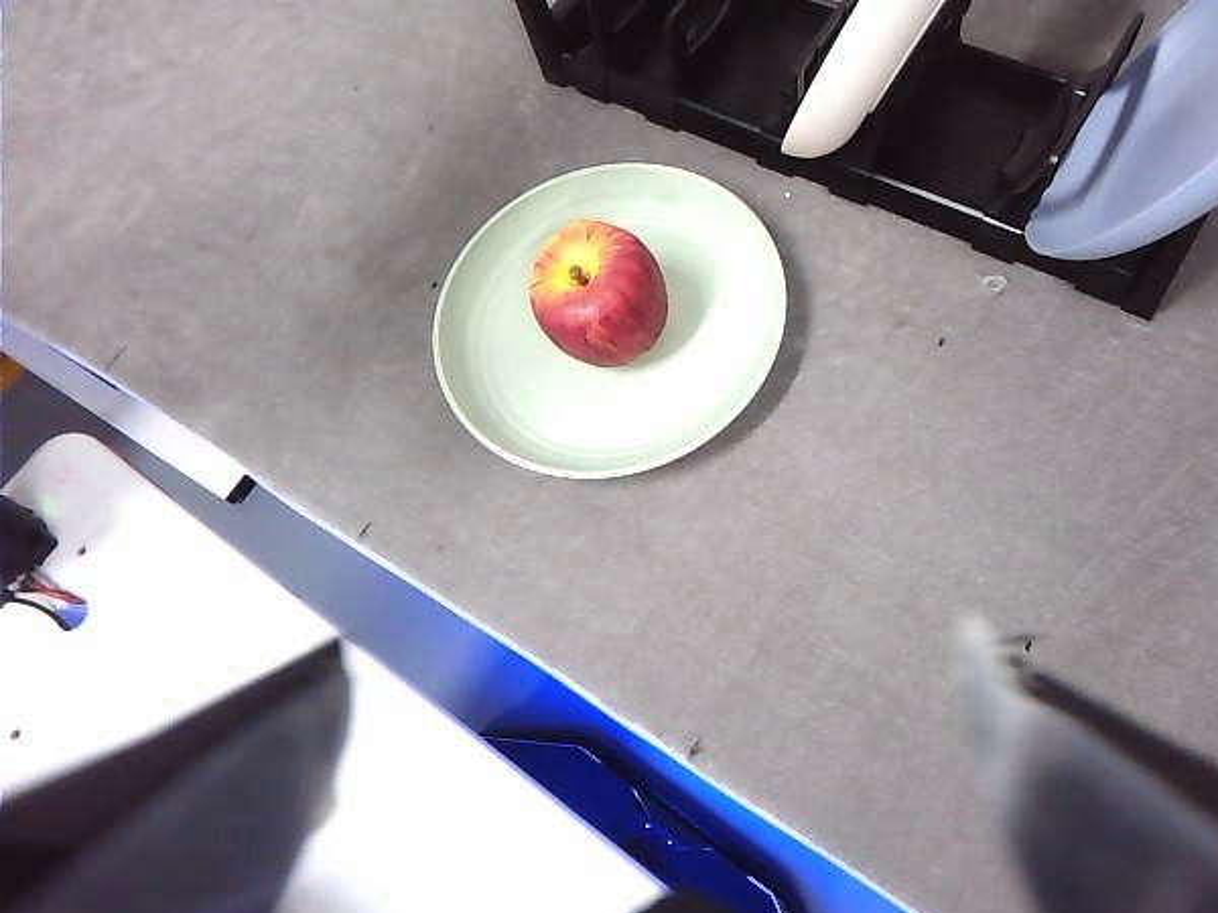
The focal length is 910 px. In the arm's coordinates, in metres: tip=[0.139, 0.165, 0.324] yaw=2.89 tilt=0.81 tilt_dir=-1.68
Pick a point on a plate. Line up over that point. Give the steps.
Plate: pixel (610, 423)
Spot straight below the gripper: (759, 830)
Gap right in the picture ≈ -0.075 m
Gap up in the picture ≈ 0.209 m
Picture right, in the arm's axes = (cos(yaw), sin(yaw)) = (cos(2.89), sin(2.89)) = (-0.969, 0.249)
Picture up, in the arm's axes = (-sin(yaw), cos(yaw)) = (-0.249, -0.969)
Move = gap right × picture right + gap up × picture up = -0.075 × (-0.969, 0.249) + 0.209 × (-0.249, -0.969) = (0.021, -0.221) m
Target = tip + move = (0.139, 0.165) + (0.021, -0.221) = (0.160, -0.056) m
Length of the move = √(0.021² + (-0.221)²) = 0.222 m
Lined up before the move (within 0.02 m)? 0.222 ≥ 0.02, so no
